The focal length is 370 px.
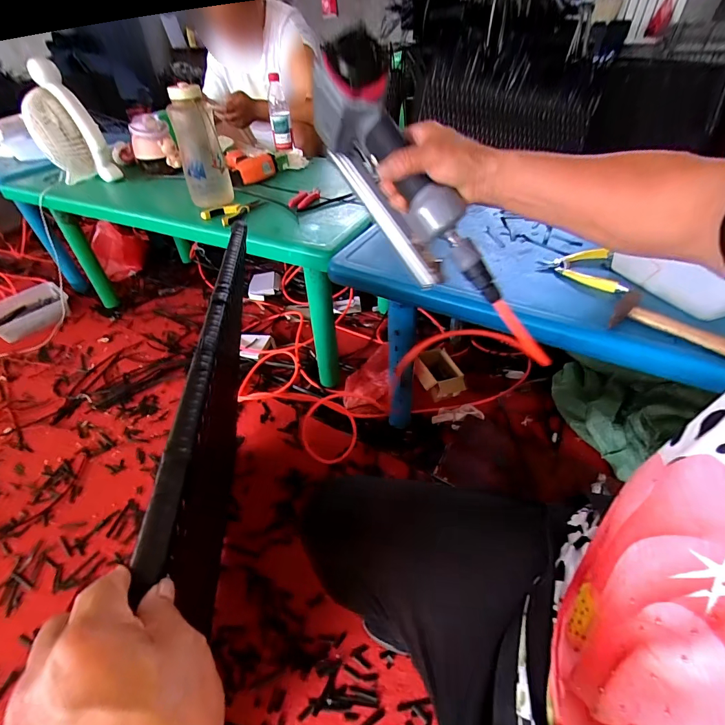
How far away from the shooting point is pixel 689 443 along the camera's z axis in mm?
223

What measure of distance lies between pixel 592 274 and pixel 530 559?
47.2 cm

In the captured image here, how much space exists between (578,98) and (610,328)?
1.250m

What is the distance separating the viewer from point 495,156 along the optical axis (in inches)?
13.68

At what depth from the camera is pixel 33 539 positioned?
809 mm

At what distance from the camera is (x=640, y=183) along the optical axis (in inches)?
13.16

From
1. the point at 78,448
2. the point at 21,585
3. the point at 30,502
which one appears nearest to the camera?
the point at 21,585

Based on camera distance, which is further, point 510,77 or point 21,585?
point 510,77

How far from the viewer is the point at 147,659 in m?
0.142

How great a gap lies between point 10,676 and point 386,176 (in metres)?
1.017

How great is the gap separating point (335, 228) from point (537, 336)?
48.5cm

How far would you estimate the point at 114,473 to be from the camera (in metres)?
0.947

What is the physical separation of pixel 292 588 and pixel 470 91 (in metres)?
1.551

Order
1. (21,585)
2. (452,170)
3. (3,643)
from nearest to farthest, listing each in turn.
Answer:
(452,170) < (3,643) < (21,585)

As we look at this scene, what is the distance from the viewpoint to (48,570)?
765 millimetres

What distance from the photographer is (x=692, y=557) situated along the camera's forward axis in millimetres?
180

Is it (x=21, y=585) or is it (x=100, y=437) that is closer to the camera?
(x=21, y=585)

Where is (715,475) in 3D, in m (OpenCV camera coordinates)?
(0.177, 0.057, 0.194)

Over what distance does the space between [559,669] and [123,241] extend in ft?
6.690

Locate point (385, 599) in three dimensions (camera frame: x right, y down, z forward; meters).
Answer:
(0.022, 0.238, 0.374)

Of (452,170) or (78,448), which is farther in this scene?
(78,448)

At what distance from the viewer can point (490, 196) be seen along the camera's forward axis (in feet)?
1.199

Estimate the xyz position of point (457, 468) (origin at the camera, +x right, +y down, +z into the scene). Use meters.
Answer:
(0.230, 0.258, 0.918)
